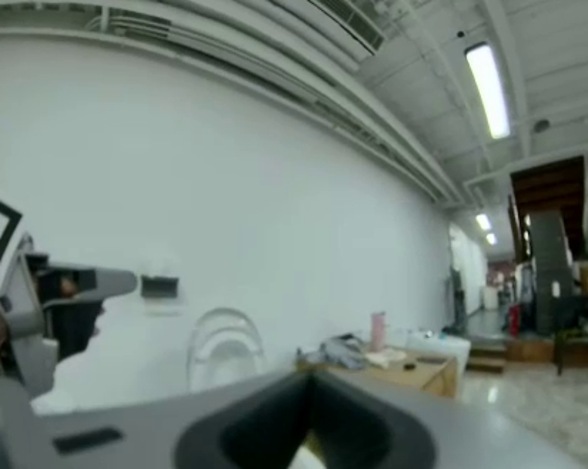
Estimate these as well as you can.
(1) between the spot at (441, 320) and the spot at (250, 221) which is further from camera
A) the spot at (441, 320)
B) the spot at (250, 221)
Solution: A)
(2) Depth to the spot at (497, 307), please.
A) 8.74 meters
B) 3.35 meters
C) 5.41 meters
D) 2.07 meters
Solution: B)
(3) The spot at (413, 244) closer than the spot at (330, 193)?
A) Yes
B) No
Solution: B)
